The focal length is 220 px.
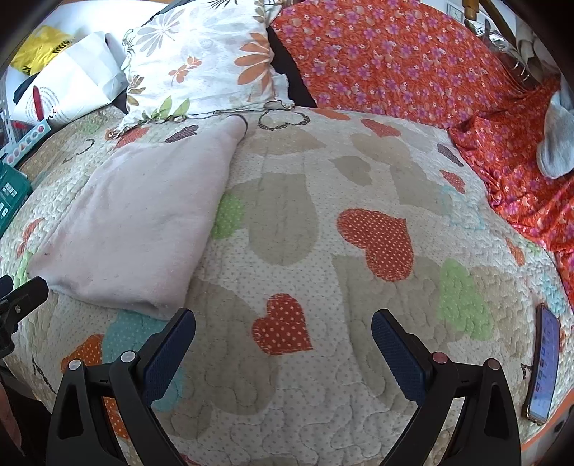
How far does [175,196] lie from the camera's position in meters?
0.18

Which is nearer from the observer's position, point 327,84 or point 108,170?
point 108,170

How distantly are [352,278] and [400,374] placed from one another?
107mm

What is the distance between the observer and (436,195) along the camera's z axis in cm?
26.4

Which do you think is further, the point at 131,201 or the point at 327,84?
the point at 327,84

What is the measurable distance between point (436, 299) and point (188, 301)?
209mm

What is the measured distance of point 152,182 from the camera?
0.19 meters

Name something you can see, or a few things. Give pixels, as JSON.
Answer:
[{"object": "phone", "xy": [545, 366]}]

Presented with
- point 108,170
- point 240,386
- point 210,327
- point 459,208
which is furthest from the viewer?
point 459,208

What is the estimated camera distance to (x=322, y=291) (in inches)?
6.51

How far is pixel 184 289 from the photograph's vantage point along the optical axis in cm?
13.8

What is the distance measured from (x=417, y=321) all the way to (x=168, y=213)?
22.4 centimetres

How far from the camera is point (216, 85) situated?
36.0 cm

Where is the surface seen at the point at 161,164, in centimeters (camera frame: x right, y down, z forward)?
(-14.0, -9.4, 21.2)

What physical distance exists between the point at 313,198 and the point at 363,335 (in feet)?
0.50

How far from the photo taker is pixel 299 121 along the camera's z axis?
369 mm

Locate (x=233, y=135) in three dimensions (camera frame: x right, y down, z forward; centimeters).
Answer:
(-6.6, -14.7, 26.1)

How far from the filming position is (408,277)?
6.90 inches
